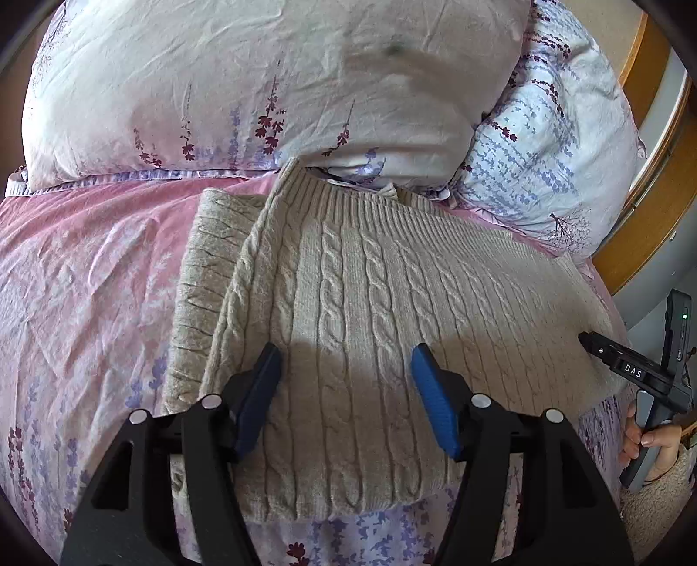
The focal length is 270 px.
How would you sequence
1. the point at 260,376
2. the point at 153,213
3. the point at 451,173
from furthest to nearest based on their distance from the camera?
the point at 451,173, the point at 153,213, the point at 260,376

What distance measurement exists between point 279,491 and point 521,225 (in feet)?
1.245

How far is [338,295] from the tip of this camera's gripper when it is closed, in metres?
0.029

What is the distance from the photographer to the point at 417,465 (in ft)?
0.299

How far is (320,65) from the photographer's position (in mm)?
129

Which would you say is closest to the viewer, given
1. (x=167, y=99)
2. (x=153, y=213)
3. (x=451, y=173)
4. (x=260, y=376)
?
(x=260, y=376)

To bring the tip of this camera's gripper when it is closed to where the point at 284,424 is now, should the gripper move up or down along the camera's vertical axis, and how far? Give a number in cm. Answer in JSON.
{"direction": "down", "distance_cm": 1.9}

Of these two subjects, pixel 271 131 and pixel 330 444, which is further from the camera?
pixel 271 131

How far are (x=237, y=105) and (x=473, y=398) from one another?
0.205 m

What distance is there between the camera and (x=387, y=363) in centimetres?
11.8

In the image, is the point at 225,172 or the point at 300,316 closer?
the point at 300,316

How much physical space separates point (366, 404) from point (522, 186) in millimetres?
297

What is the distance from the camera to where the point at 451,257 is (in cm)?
19.5

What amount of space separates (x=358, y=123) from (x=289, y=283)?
0.133 meters

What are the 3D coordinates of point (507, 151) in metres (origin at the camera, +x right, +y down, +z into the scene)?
(0.174, -0.144, 0.226)

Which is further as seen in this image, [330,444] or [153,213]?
[153,213]

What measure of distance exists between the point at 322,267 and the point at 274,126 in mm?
112

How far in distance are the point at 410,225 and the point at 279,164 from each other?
0.119 metres

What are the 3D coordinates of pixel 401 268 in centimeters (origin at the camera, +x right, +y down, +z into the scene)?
(3.3, -1.0, 16.2)

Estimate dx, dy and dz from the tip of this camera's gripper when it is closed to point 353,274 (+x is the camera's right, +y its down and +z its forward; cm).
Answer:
(0.4, -4.0, 1.6)

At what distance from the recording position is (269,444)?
0.277ft

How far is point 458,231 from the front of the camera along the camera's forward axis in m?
0.243

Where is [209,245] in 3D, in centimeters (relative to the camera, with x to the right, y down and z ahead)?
(-7.8, -2.2, 13.7)

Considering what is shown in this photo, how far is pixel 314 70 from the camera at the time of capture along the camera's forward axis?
0.132 metres

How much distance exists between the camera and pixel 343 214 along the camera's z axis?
0.188 m

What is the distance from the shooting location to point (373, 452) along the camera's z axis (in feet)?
0.300

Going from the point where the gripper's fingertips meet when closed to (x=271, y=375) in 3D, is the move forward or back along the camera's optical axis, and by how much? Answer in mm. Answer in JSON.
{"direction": "back", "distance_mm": 36}
